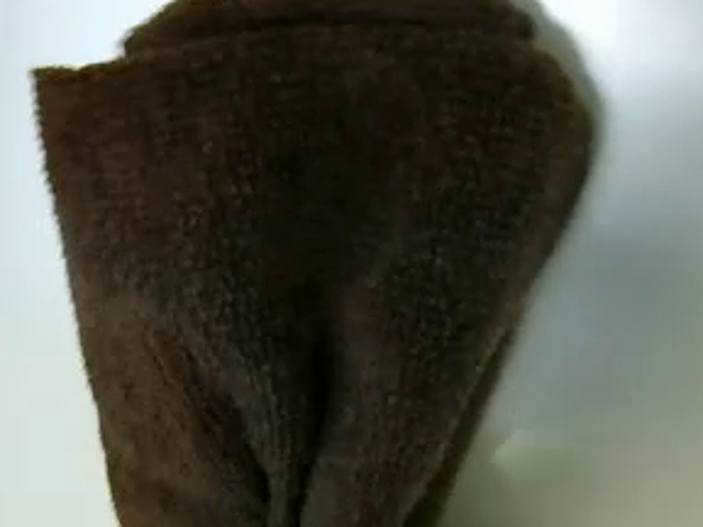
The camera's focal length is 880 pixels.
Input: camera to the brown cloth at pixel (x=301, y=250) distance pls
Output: Roughly 5.0 inches.
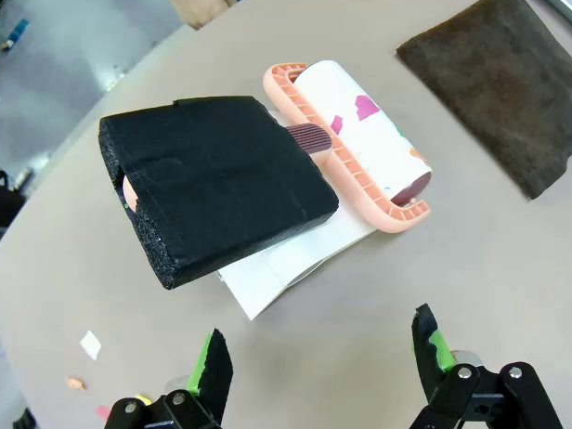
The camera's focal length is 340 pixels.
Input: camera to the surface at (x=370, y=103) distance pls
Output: Roughly 7.8 inches.
